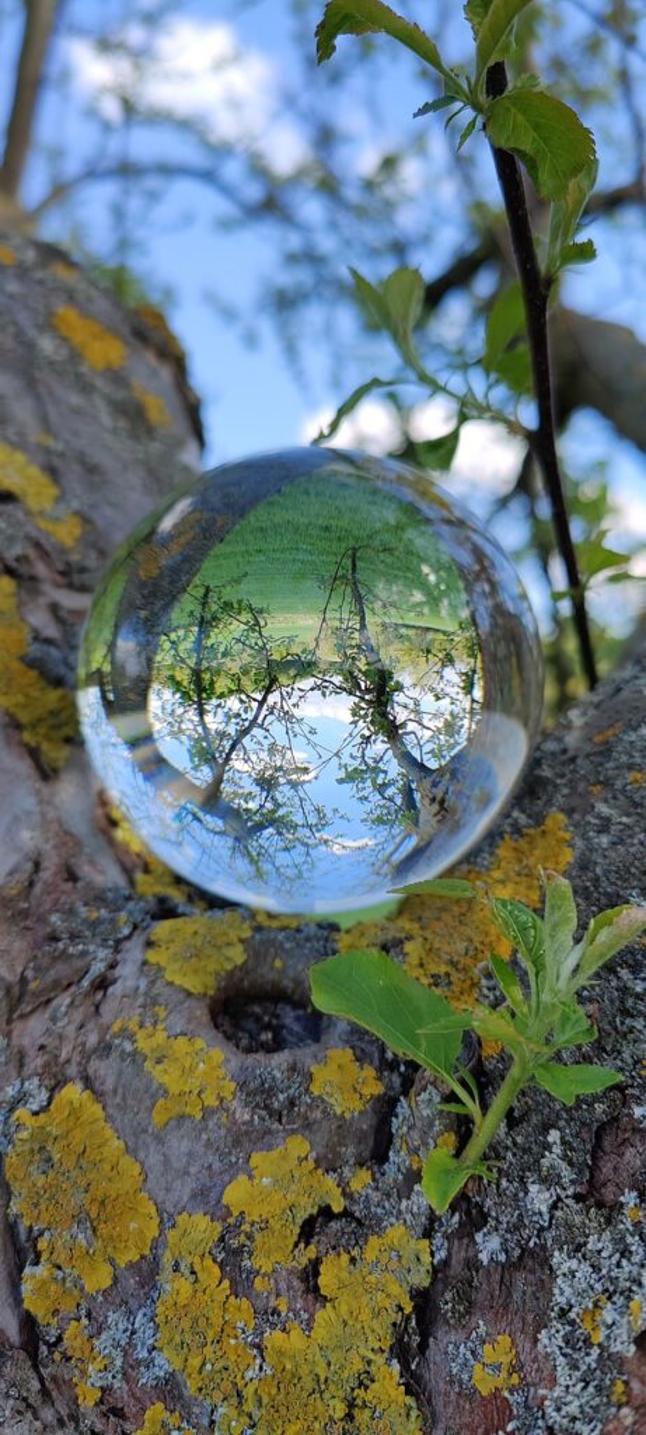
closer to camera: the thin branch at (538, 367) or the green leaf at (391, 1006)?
the green leaf
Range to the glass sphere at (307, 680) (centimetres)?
19.3 centimeters
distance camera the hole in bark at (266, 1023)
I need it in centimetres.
21.3 centimeters
